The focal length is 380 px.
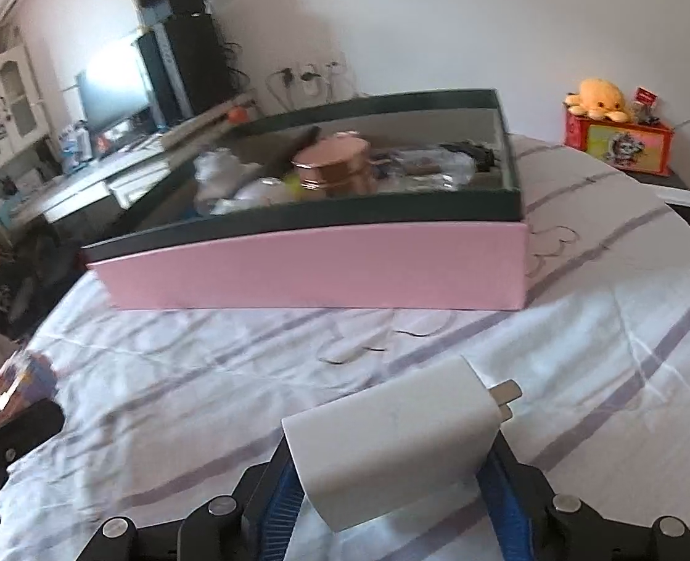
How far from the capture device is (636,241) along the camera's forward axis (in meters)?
0.17

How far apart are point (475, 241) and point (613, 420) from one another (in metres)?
0.09

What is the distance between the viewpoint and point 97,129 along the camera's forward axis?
1.38 meters

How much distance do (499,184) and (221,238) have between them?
176mm

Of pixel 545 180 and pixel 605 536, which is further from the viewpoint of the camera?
pixel 545 180

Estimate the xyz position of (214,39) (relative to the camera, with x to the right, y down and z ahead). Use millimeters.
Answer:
(-484, -877, 1108)

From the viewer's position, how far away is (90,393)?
0.616 feet

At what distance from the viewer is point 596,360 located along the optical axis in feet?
0.40

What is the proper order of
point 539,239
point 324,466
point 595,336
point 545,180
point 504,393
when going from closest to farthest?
point 324,466 < point 504,393 < point 595,336 < point 539,239 < point 545,180

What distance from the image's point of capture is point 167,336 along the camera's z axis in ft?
0.69

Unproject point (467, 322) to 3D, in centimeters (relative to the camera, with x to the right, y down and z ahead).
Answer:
(5.3, 1.8, 15.9)

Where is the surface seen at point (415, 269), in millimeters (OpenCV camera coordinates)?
(30, -5, 162)

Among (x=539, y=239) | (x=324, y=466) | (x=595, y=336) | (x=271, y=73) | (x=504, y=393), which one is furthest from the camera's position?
(x=271, y=73)

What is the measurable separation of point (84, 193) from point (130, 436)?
1.32 m

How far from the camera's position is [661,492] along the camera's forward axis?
0.07 meters

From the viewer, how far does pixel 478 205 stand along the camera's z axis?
0.451 ft

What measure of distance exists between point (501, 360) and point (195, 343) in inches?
6.13

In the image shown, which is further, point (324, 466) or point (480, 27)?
point (480, 27)

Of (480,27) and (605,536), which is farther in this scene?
(480,27)

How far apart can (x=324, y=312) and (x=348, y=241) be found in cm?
4.3

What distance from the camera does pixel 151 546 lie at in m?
0.06

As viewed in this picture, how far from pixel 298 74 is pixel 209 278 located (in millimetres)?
1269

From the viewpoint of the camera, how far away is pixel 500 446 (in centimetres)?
8.9
